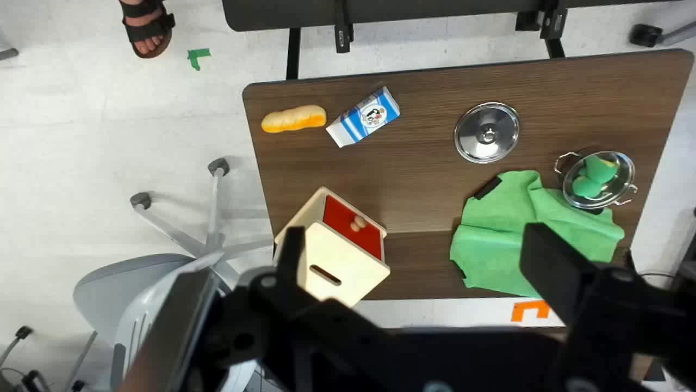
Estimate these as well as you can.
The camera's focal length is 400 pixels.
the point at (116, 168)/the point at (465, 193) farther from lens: the point at (116, 168)
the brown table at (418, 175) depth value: 65.4 cm
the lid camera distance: 61.0 cm
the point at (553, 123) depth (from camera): 60.0 cm
